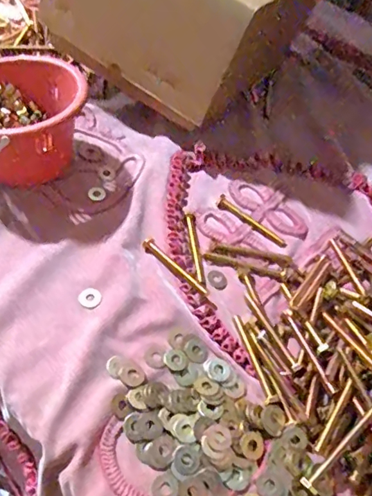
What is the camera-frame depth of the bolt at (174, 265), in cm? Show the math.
Edges: (144, 240), (205, 296)
Real size parallel to the image plane ~ 10.0 cm
Size in the image = sqrt((205 - 144)**2 + (296 - 240)**2) = 83 px
Focal length ~ 470 px
Depth = focal length * real size / size in the image = 470 * 10.0 / 83 = 56.6 cm
